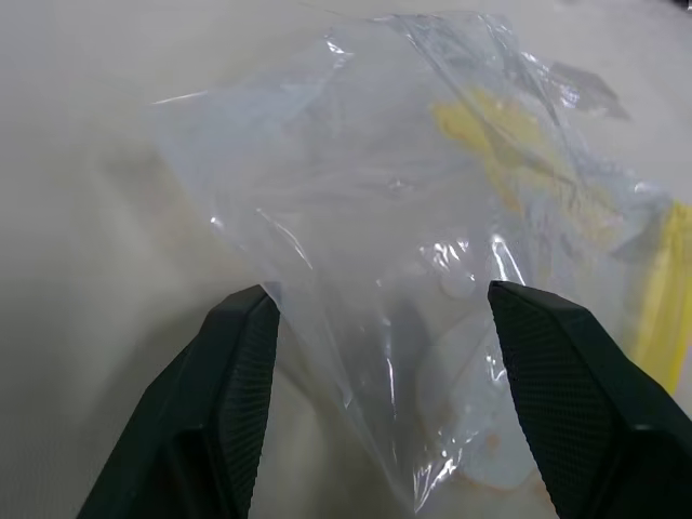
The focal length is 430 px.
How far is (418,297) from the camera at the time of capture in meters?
0.121

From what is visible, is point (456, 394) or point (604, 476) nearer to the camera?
point (604, 476)

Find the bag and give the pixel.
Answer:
[411, 216]

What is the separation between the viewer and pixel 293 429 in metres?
0.094

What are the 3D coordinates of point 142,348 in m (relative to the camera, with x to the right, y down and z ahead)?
(-0.043, 0.019, 0.090)

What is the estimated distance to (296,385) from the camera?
0.321 ft

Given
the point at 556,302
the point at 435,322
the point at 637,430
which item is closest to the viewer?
the point at 637,430

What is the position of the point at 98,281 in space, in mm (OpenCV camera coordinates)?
(-54, 4, 94)

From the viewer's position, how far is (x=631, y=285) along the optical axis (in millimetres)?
158

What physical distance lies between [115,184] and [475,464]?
11.1 centimetres

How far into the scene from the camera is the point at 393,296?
0.118 metres

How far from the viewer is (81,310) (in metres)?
0.090

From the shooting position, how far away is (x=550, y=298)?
0.084 m

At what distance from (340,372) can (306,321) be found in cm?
1.4

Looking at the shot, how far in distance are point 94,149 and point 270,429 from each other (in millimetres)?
80

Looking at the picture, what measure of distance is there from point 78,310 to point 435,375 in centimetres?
8.3

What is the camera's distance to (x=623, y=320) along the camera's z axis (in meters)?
0.150

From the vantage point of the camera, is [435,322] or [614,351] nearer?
[614,351]
